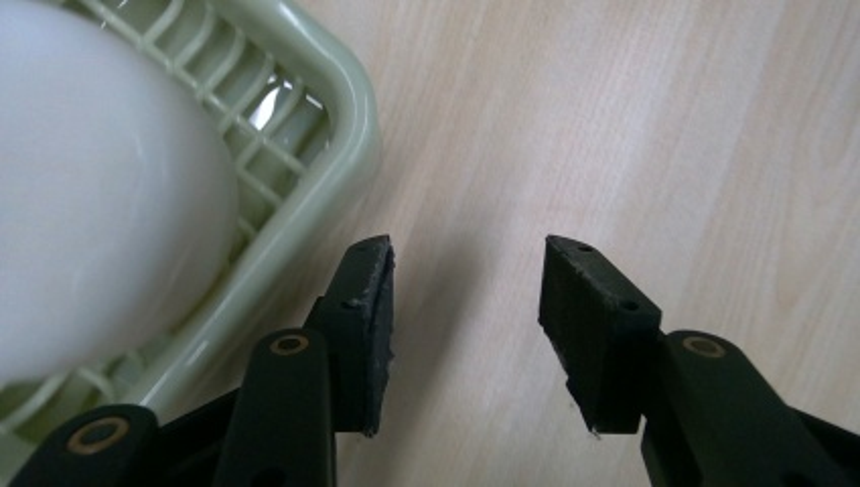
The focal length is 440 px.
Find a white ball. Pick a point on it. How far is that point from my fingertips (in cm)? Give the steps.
Where the fingertips would meet: at (467, 272), depth ≈ 11.4 cm
White ball: at (118, 177), depth ≈ 6.9 cm
Ahead = object depth − fingertip depth = 6.9 − 11.4 = -4.5 cm
Right of the fingertips ≈ -5.9 cm
Down from the fingertips ≈ -1.8 cm
Distance = √(ahead² + right² + down²) = √((-4.5)² + (-5.9)² + (-1.8)²) = 7.6 cm
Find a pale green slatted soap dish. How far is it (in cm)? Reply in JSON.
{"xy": [272, 76], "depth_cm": 12.1}
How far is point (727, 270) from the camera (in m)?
0.14
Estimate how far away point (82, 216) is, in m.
0.07
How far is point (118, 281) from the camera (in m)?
0.07
